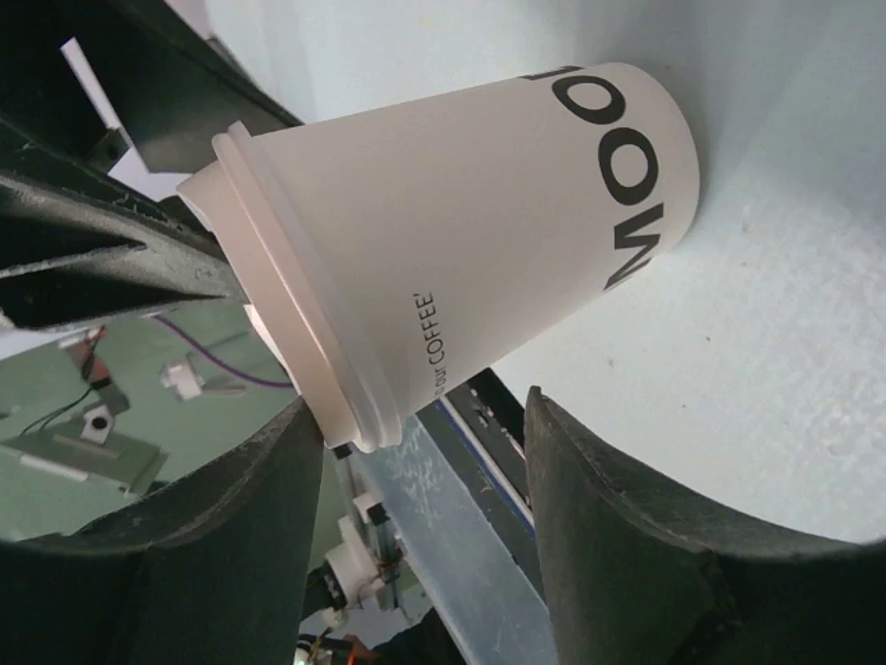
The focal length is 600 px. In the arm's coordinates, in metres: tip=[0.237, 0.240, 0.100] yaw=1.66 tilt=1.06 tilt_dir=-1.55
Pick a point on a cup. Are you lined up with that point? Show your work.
Cup: at (425, 222)
Going straight down, the gripper lands at: (699, 273)
Gap right in the image ≈ -0.011 m
Gap up in the image ≈ 0.044 m
Image right, in the arm's axes = (cos(yaw), sin(yaw)) = (cos(1.66), sin(1.66)) = (-0.089, 0.996)
Image up, in the arm's axes = (-sin(yaw), cos(yaw)) = (-0.996, -0.089)
Move = gap right · image right + gap up · image up = -0.011 · (-0.089, 0.996) + 0.044 · (-0.996, -0.089) = (-0.043, -0.015) m
Goal = tip + move = (0.237, 0.240) + (-0.043, -0.015) = (0.194, 0.225) m
Length of the move = √((-0.043)² + (-0.015)²) = 0.046 m
Lined up (within 0.02 m)? 0.046 ≥ 0.02, so no
